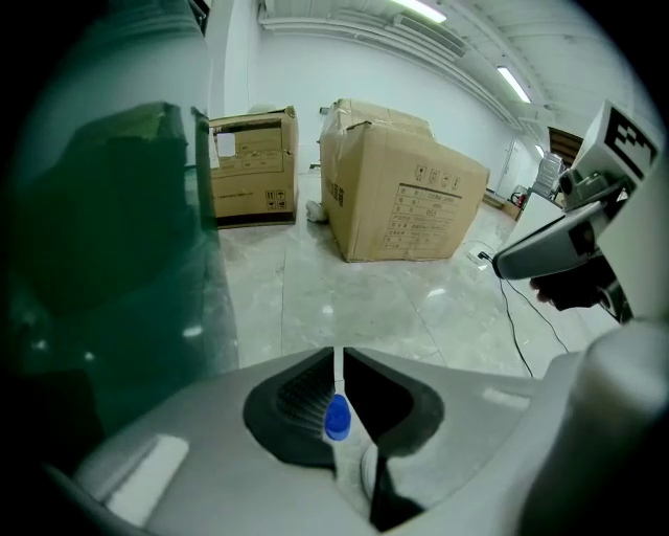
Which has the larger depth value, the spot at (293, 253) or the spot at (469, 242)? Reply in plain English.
Of the spot at (293, 253) and the spot at (469, 242), the one sitting further away is the spot at (469, 242).
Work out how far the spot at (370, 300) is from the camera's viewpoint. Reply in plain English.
The photo places the spot at (370, 300) at a depth of 0.458 m.
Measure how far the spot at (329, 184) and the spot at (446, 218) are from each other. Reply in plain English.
distance from the spot at (329, 184) to the spot at (446, 218) is roughly 0.491 m
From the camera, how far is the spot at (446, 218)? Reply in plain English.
The distance between the lens and the spot at (446, 218) is 0.500 m.
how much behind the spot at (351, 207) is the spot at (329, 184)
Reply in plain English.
Depth-wise, the spot at (329, 184) exceeds the spot at (351, 207) by 0.183 m.
